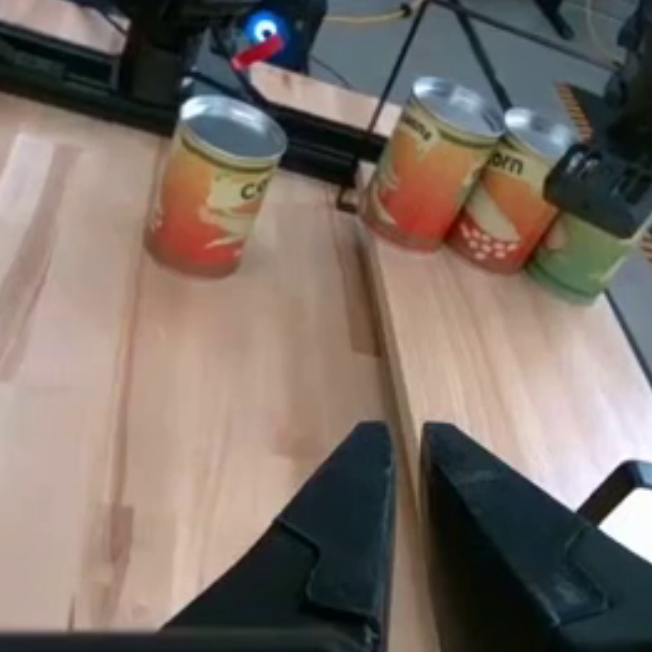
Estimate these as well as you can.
Q1. If the camera were level and pointing due south, would the red-orange can seen at (x=227, y=150) be toward the west or east?
A1. east

Q2. If the red-orange can seen at (x=227, y=150) stays put and the green can seen at (x=581, y=255) is nudged sideways toward it, is the green can seen at (x=581, y=255) nudged right or left?
A2. left

Q3. With y measured downward from the top of the image, whose center has the higher y number, the red-orange can seen at (x=227, y=150) or the green can seen at (x=581, y=255)?
A3. the green can

